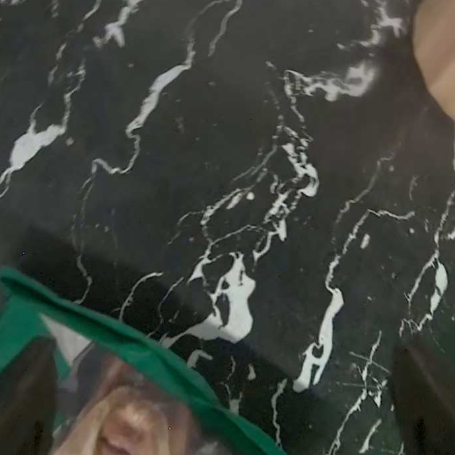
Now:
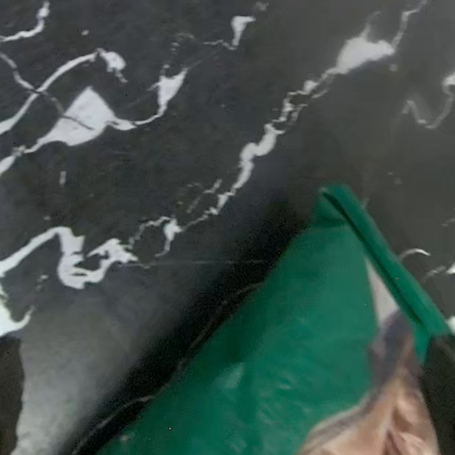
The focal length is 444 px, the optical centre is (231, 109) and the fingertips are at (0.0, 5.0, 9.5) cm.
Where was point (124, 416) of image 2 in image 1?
out of view
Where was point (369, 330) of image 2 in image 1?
[55, 374]
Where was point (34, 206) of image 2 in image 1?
out of view
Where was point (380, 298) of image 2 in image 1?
[66, 342]
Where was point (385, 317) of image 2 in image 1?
[76, 355]
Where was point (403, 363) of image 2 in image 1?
[111, 385]
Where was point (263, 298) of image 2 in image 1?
out of view
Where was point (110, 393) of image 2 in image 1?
out of view
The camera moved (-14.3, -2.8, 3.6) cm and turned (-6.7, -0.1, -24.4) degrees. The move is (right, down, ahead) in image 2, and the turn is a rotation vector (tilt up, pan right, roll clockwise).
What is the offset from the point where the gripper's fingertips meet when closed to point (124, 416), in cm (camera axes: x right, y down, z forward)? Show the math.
In image 1: out of view, so can't triangulate
Estimated depth ≈ 14.6 cm
Right of the camera ≈ -3.5 cm
Down from the camera ≈ 9.5 cm
Offset = (right, down, depth) - fingertips = (-3.5, 9.5, 14.6) - (0.0, 5.0, 9.5) = (-3.5, 4.5, 5.1) cm
Would closing now pinch that exact spot? no
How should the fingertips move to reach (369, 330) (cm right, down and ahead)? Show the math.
In image 1: (55, 374)
Lens distortion: small
With the camera's turn undone = (55, 374) rotated by (6.7, 0.1, 24.4) degrees = (-14, 220)
Parallax in x = -14 - 369 = -383 px
Pixels from centre = -14 - 231 = -245 px
Depth = (focal length × move right - pixels from centre × move ahead) / parallax = (444 × (-14.3) - (-245) × 3.6) / (-383) = (-6349.2 - (-882)) / (-383) = -5467.2 / (-383) = 14.3 cm
Right of the camera ≈ 4.5 cm
Down from the camera ≈ 6.7 cm
Offset = (right, down, depth) - fingertips = (4.5, 6.7, 14.3) - (0.0, 5.0, 9.5) = (4.5, 1.7, 4.8) cm
Would closing now pinch that exact spot? no
